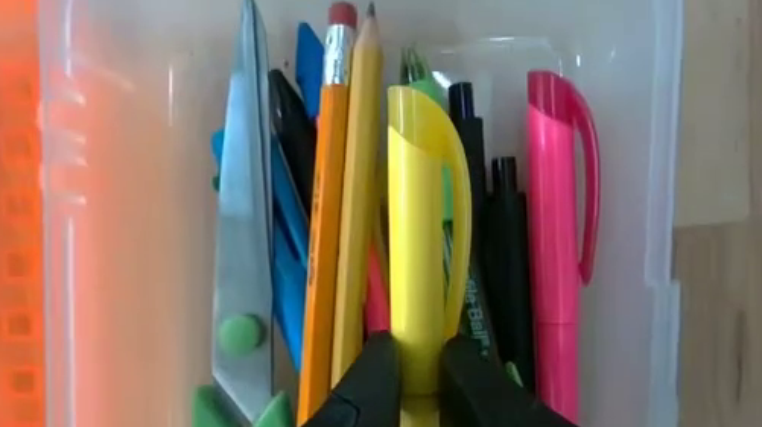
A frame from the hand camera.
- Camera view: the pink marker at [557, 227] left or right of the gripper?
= right
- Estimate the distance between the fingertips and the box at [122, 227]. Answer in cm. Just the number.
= 9.0
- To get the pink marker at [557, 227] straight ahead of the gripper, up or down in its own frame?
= up
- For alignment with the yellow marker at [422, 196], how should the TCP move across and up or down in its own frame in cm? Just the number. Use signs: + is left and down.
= 0.3, -3.8
